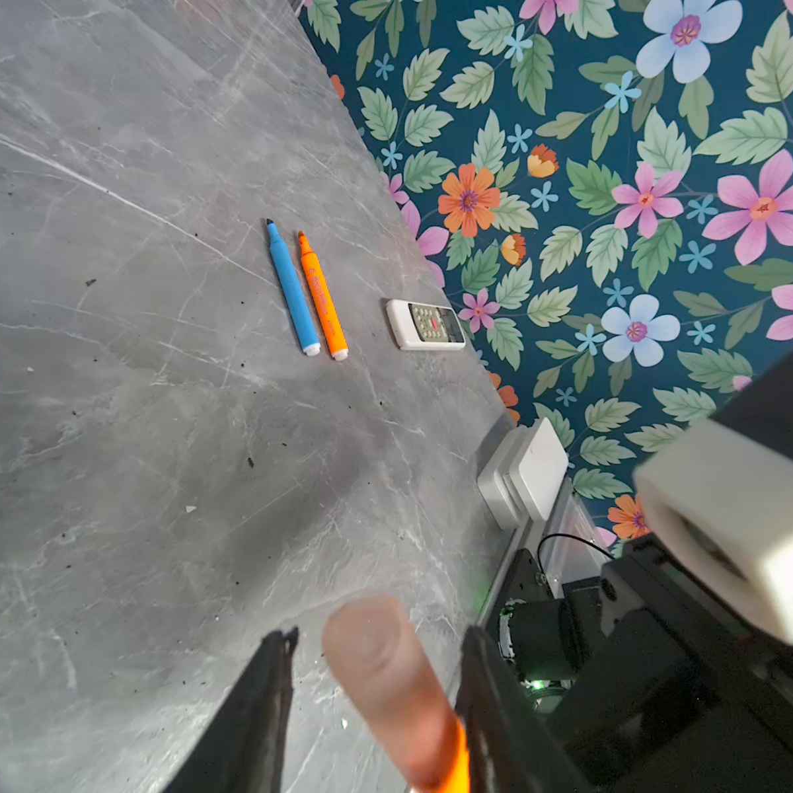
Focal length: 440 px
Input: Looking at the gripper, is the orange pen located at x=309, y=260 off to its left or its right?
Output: left
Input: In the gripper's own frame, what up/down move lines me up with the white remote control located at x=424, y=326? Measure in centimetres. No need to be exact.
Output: down by 7 centimetres
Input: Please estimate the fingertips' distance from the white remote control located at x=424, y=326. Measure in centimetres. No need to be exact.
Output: 43 centimetres
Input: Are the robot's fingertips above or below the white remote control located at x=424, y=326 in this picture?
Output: below
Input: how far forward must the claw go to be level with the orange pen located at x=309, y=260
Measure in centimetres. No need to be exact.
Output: 36 centimetres
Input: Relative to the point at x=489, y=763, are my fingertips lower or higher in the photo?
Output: higher
